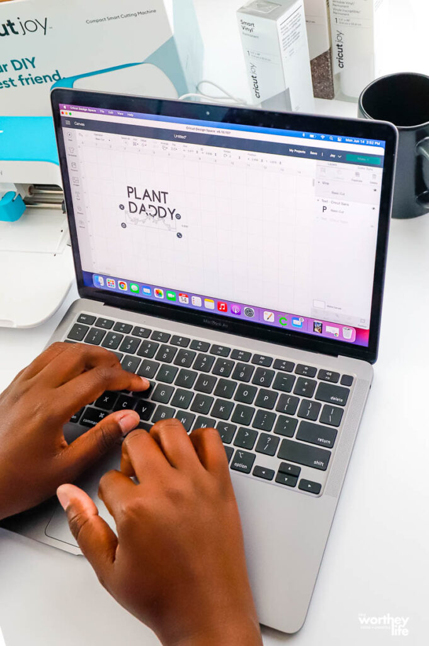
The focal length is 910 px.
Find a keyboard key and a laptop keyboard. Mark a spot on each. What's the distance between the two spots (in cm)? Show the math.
Keyboard key: at (304, 455), depth ≈ 70.1 cm
Laptop keyboard: at (228, 400), depth ≈ 73.9 cm
Gap in the image plane ≈ 7.0 cm
Depth gap = 73.9 − 70.1 = 3.8 cm
Straight-line distance = √(gap in the image plane² + depth gap²) = √(7.0² + 3.8²) = 8.0 cm
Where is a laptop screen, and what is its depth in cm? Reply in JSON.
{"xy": [227, 217], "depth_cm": 73.3}
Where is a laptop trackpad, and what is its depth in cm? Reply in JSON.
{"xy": [92, 491], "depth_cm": 71.0}
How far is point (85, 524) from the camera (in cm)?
65.0
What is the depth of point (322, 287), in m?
0.729
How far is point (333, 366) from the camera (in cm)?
74.5
